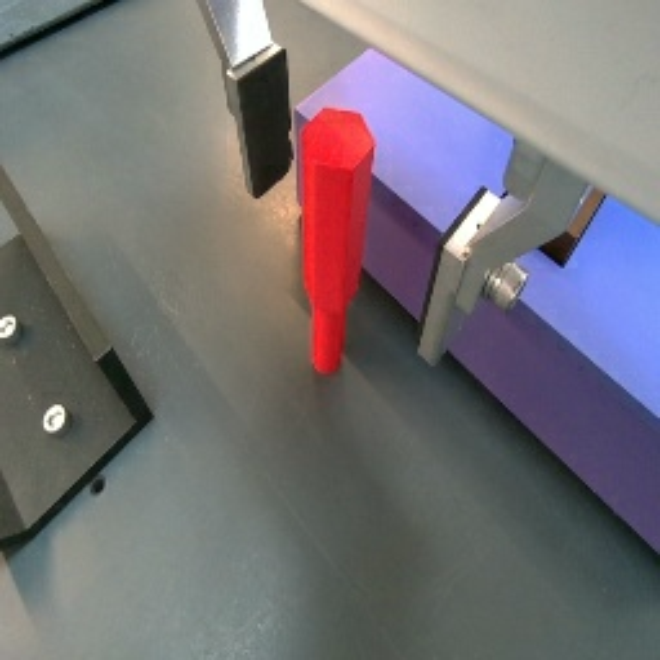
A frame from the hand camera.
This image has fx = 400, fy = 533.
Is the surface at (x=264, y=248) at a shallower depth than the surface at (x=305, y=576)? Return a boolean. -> False
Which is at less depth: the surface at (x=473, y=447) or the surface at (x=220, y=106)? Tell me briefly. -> The surface at (x=473, y=447) is nearer.
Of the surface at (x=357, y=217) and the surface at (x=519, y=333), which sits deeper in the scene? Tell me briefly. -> The surface at (x=519, y=333), it's more distant.
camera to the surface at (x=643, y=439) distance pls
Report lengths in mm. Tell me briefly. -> The camera is 143 millimeters from the surface at (x=643, y=439).
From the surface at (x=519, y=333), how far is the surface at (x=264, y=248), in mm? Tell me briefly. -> About 137 millimeters, straight-line.
